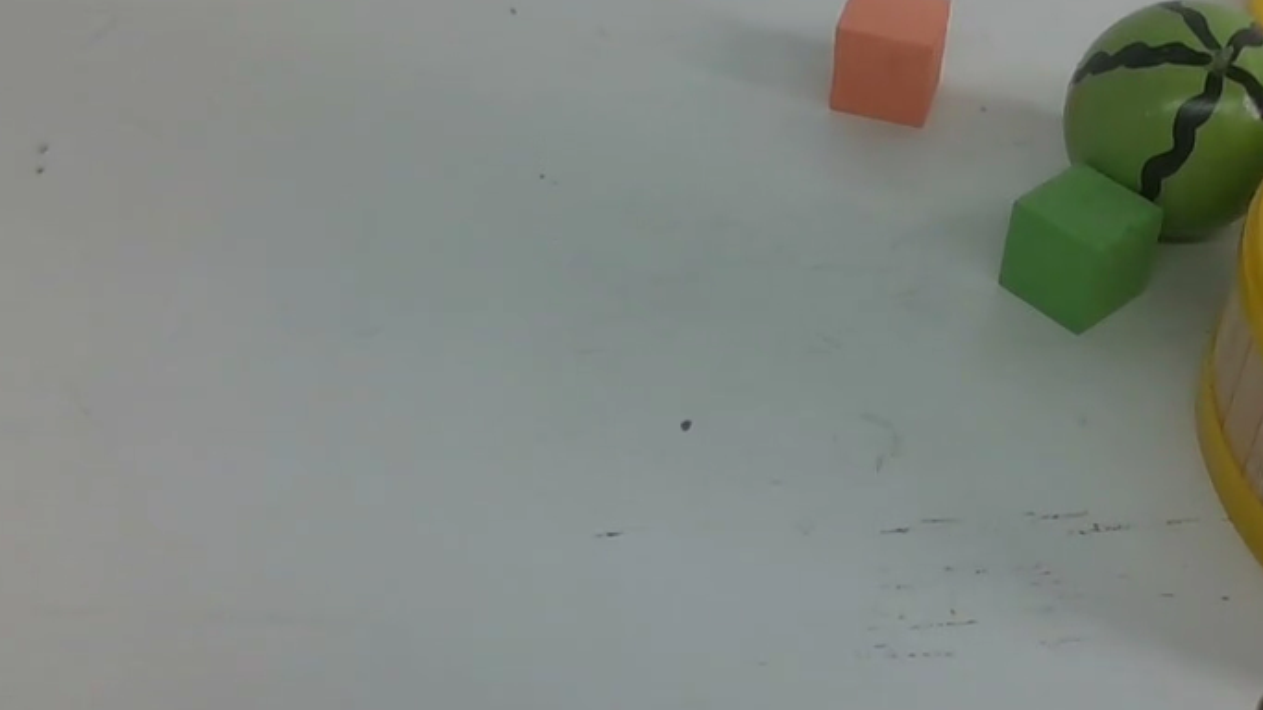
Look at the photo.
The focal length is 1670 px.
the green cube, width
A. 10.7 centimetres
B. 5.0 centimetres
=> B. 5.0 centimetres
Report the depth value at the watermelon ball.
A. 52.0 centimetres
B. 108.0 centimetres
=> A. 52.0 centimetres
Measure the straight-line distance from the watermelon ball at pixel (1180,110) to the green cube at pixel (1082,239).
A. 5.4 centimetres
B. 3.7 centimetres
C. 2.6 centimetres
D. 7.7 centimetres
=> A. 5.4 centimetres
